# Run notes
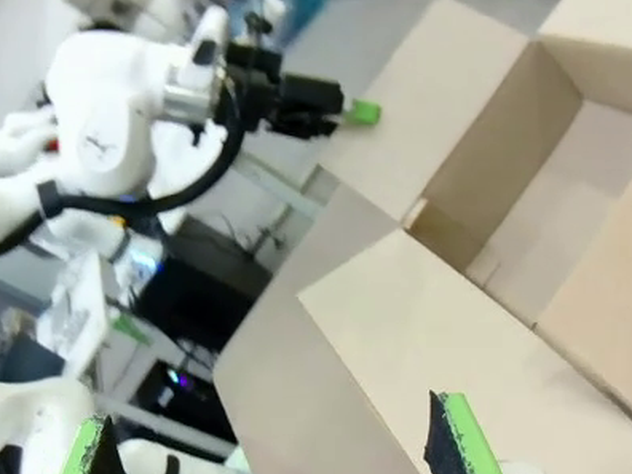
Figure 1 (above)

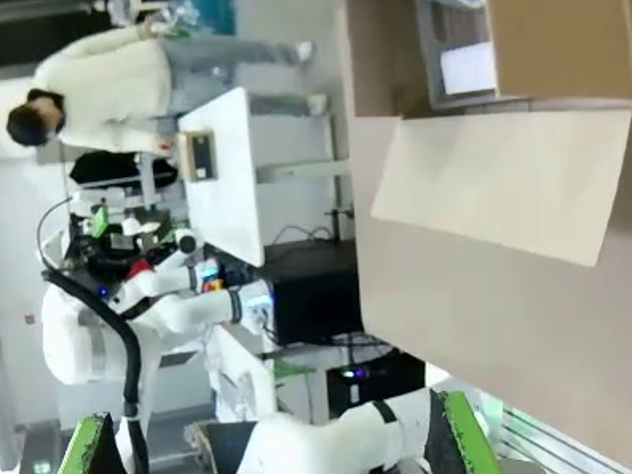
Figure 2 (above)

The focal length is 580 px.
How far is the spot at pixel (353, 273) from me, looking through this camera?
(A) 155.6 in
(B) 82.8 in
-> (B) 82.8 in
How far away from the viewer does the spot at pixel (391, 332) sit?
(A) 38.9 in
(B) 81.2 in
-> (A) 38.9 in
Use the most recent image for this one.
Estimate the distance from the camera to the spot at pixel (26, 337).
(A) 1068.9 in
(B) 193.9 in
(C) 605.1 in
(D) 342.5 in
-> (B) 193.9 in
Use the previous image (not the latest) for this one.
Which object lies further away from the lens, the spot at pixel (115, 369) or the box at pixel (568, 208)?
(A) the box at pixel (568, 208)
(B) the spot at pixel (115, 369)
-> (B) the spot at pixel (115, 369)
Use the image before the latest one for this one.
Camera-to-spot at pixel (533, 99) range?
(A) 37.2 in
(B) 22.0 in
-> (B) 22.0 in
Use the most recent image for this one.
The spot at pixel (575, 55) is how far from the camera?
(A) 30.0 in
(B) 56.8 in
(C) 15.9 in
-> (C) 15.9 in
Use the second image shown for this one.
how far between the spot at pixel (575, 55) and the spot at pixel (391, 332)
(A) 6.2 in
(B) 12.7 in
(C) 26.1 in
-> (C) 26.1 in
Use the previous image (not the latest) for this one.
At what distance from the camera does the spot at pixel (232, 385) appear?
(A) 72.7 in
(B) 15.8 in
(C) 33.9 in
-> (C) 33.9 in
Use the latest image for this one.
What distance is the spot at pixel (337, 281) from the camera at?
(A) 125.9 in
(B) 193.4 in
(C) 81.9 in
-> (C) 81.9 in
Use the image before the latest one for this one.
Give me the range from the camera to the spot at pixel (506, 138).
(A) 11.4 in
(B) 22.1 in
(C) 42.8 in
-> (B) 22.1 in
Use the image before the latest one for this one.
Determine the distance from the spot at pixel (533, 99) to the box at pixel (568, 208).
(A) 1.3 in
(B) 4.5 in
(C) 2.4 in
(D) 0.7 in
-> (B) 4.5 in
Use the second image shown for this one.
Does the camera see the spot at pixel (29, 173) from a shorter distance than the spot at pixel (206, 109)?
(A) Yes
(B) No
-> (B) No
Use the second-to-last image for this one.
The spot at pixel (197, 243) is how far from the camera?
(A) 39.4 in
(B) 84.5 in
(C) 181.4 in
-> (B) 84.5 in
